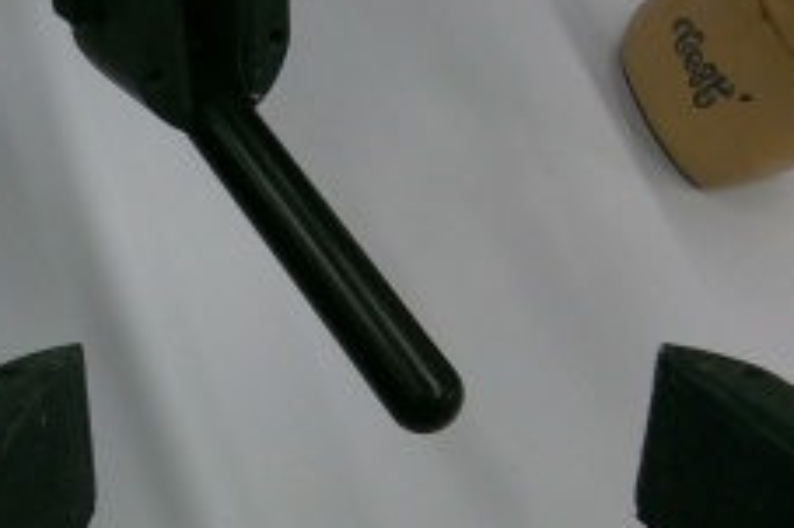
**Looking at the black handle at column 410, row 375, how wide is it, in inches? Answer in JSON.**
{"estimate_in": 0.4}

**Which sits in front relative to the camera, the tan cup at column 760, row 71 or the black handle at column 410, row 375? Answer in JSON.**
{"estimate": "black handle"}

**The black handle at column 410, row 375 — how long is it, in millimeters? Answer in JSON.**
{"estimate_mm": 68}

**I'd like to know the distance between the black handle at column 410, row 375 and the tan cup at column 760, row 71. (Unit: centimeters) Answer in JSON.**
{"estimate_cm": 20.3}

